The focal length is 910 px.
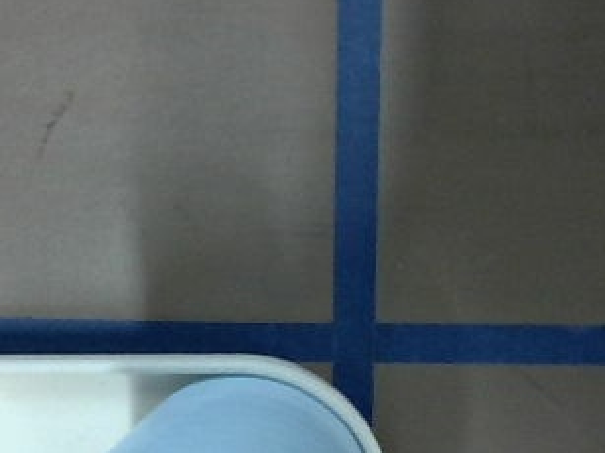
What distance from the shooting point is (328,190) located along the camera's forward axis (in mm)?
210

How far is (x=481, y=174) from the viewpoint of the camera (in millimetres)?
208

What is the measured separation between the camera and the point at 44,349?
22.1cm

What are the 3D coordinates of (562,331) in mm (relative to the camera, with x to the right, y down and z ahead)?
(61, 25, 214)

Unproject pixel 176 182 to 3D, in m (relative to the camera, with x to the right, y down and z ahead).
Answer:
(-0.029, -0.010, 0.211)

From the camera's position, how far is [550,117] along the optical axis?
0.20 meters

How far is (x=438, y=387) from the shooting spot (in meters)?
0.22

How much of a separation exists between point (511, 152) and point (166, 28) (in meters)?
0.08

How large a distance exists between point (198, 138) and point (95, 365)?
5.8cm

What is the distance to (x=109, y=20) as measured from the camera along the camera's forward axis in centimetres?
20.5

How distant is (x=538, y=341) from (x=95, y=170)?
111 millimetres

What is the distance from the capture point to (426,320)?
0.21 meters

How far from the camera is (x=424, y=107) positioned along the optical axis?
20.6 centimetres

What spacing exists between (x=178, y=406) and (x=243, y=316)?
27 millimetres

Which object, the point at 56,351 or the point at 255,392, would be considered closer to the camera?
the point at 255,392

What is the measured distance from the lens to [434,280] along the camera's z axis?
213mm

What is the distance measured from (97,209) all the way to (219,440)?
0.236ft

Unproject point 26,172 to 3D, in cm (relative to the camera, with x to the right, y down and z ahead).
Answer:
(-6.4, -1.3, 21.2)
